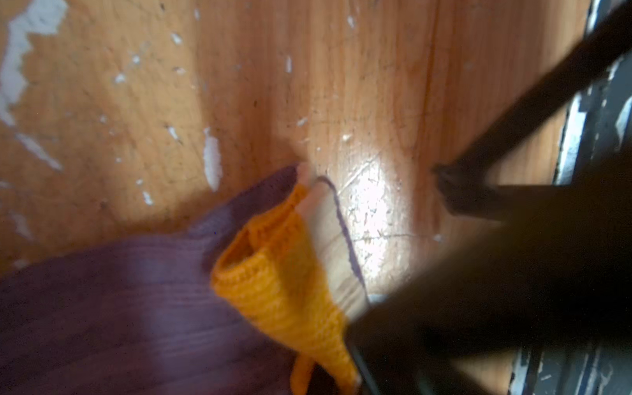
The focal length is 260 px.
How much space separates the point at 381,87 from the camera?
81mm

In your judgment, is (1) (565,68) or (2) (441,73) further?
(2) (441,73)

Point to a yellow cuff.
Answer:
(284,291)

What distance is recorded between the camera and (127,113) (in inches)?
2.83

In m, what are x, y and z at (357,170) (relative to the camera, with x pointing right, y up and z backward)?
(0.014, 0.008, -0.086)

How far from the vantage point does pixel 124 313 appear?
0.243ft

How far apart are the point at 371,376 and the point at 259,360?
0.130ft

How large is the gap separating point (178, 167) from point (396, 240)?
0.244 ft

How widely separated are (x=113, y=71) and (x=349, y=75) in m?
0.06

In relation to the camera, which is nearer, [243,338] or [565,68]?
[565,68]

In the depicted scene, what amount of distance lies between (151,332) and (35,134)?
5.3cm

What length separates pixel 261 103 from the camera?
0.08 m

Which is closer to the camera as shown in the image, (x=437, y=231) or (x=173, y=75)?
(x=173, y=75)

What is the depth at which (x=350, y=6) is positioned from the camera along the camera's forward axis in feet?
0.24

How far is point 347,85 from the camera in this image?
0.261ft

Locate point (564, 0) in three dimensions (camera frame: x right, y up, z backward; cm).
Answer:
(9.0, 6.7, -8.5)

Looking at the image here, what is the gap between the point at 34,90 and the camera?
68 mm

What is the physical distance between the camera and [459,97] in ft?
0.28
